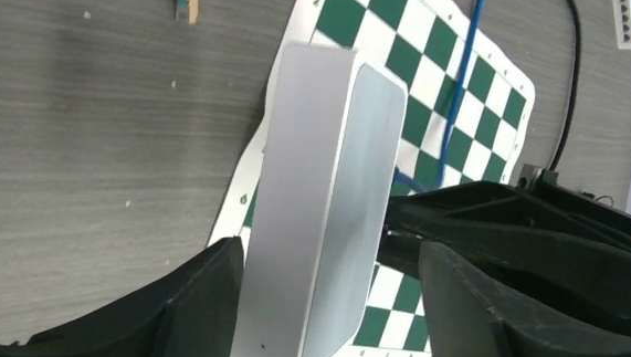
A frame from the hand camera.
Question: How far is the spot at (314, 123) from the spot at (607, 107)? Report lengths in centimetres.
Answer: about 70.1 centimeters

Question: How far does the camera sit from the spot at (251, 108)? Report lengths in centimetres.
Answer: about 31.7 centimeters

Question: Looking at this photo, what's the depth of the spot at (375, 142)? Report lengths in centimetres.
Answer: about 16.2 centimeters

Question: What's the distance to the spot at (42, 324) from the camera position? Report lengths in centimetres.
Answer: about 26.1 centimeters

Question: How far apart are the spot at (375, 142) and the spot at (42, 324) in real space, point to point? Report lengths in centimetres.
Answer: about 21.4 centimeters

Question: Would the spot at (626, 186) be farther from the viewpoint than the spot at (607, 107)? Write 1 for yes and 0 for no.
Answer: 1

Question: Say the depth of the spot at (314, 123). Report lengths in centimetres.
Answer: about 13.0 centimeters

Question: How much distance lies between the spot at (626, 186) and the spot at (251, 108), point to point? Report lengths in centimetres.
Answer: about 74.2 centimeters

